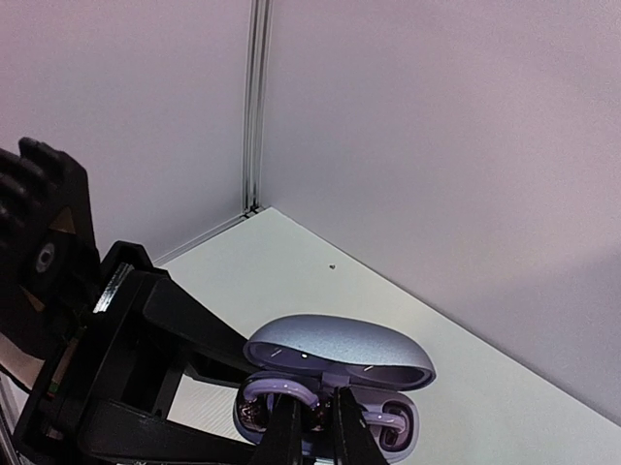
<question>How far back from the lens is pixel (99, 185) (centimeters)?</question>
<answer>approx. 49.4 cm</answer>
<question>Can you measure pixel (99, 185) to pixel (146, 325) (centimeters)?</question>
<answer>approx. 50.5 cm</answer>
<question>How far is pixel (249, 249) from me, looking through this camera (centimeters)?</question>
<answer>approx. 69.4 cm</answer>
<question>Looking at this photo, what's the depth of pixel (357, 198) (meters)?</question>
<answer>approx. 0.637 m</answer>
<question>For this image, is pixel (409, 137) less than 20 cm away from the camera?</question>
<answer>nope</answer>
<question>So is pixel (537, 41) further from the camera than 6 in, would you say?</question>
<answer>yep</answer>
